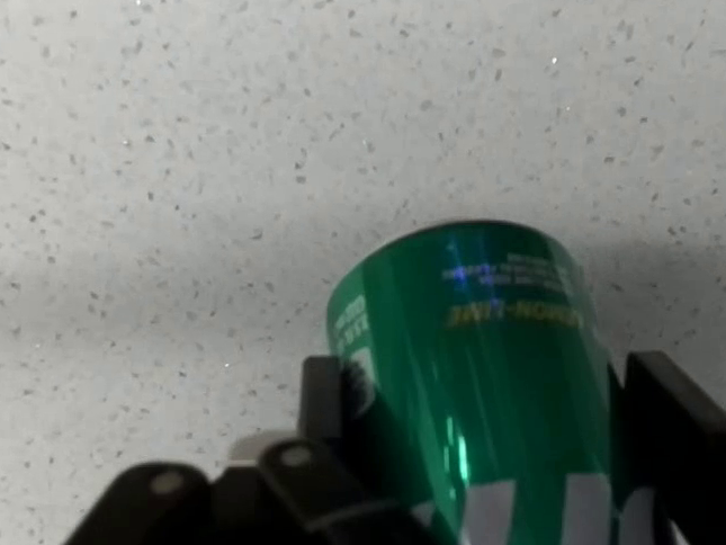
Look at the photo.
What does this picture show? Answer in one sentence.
A green lemon-lime drink can sits between the dark fingers of a gripper, in front of a pale speckled surface.
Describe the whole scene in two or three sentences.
A shiny green can appears upside down in the lower part of the view, with its lemon-lime lettering inverted. Black gripper parts are on either side of it. The background is a light grey surface covered in small darker specks.
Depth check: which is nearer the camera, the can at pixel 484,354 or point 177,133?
can at pixel 484,354
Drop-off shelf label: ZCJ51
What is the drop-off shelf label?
ZCJ51
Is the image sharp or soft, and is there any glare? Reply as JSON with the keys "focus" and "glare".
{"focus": "somewhat soft", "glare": true}
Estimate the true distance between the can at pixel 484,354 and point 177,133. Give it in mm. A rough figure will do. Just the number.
153
